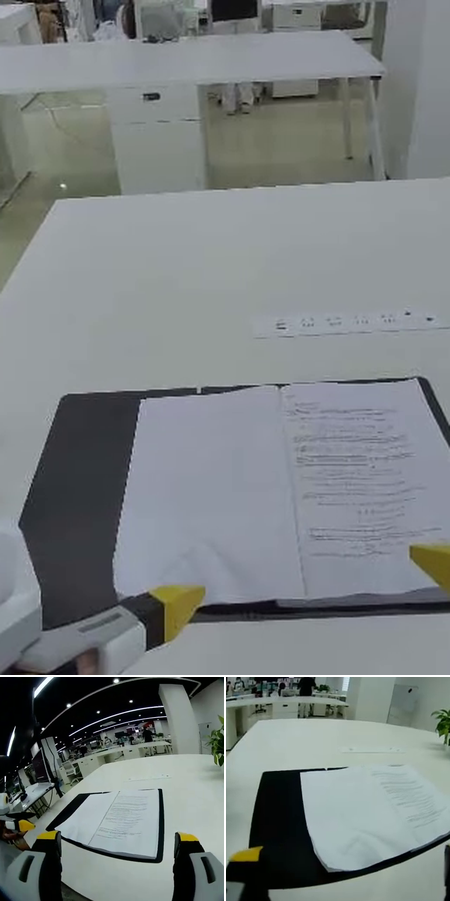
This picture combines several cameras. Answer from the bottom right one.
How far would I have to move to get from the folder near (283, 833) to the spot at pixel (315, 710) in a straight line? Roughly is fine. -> 5.1 meters
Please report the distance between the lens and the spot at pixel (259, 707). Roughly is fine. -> 4.7 meters
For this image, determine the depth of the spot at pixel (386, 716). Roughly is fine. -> 2.9 meters
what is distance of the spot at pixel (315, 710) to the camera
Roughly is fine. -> 4.6 meters
